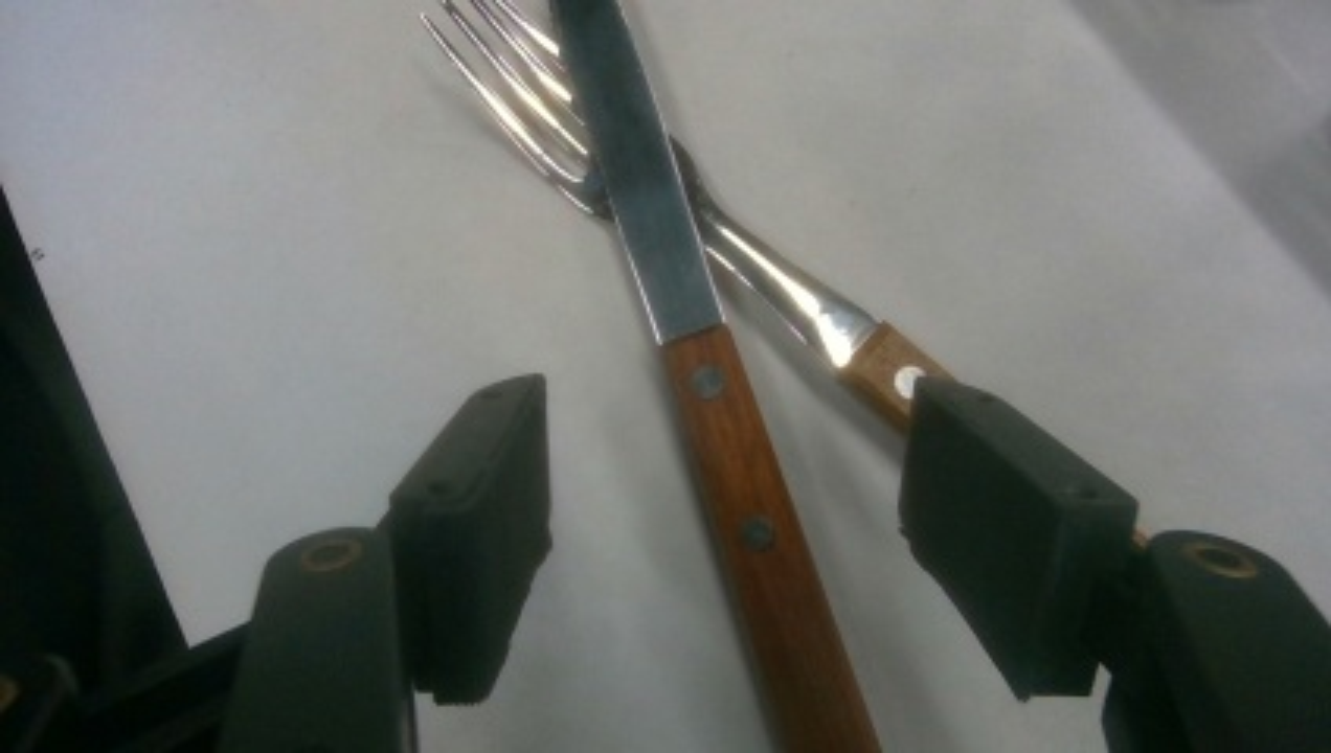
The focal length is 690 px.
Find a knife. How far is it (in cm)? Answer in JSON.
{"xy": [805, 676], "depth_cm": 11.0}
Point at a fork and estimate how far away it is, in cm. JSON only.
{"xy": [874, 359], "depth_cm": 11.8}
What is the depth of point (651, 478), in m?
0.129
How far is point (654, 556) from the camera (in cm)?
12.6
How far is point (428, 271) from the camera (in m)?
0.139
